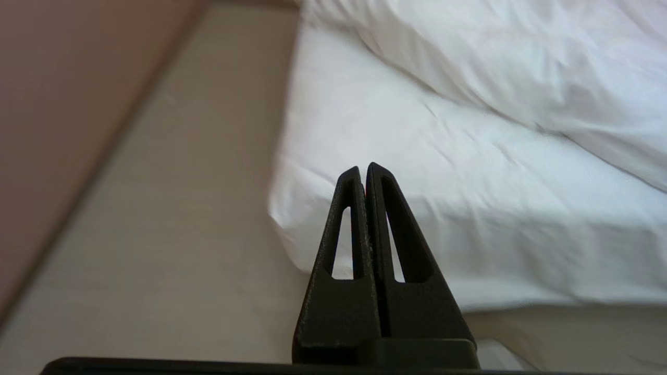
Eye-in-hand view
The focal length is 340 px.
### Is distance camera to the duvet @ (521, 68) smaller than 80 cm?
Yes.

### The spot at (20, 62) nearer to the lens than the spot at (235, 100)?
Yes.

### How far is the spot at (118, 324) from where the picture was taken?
About 84.3 cm.

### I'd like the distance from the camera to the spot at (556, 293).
About 69.9 cm.

